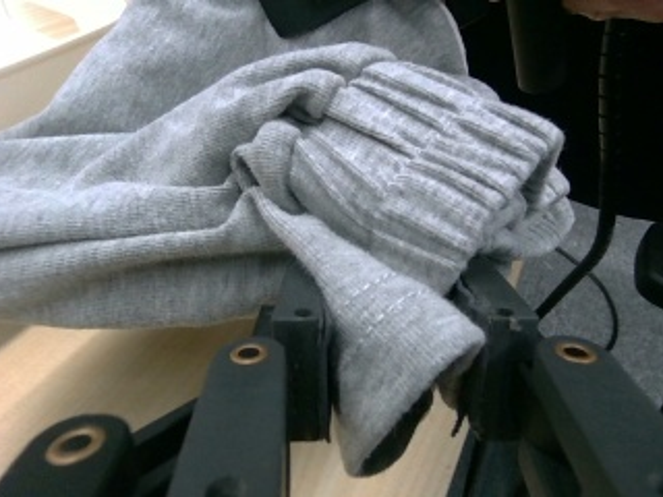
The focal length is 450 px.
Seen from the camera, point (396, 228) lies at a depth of 85 mm.
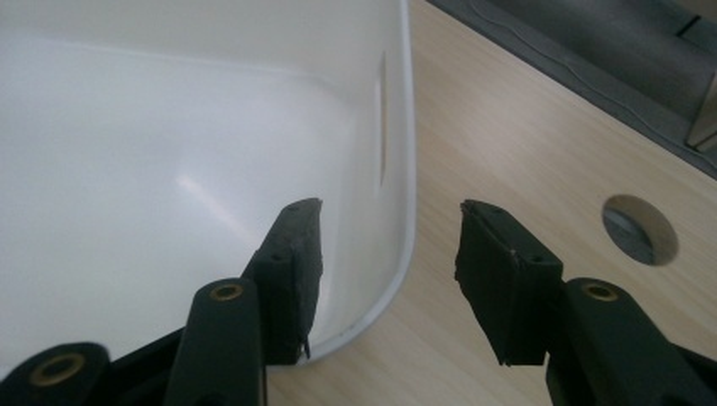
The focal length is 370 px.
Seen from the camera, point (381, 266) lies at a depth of 172 mm.
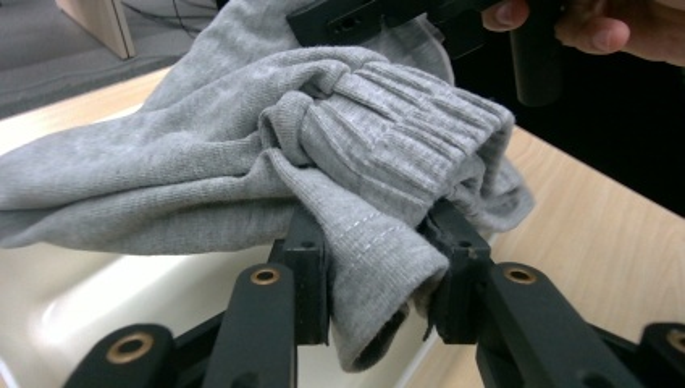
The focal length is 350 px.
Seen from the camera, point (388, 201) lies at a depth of 88 mm.
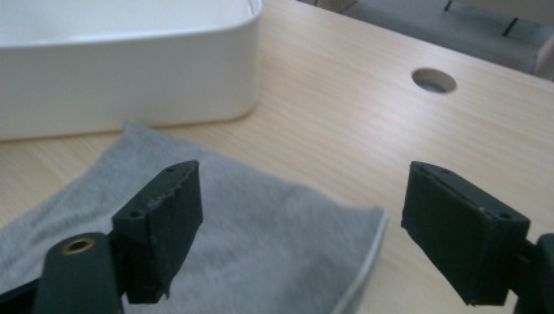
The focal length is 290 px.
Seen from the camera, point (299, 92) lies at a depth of 299 mm.
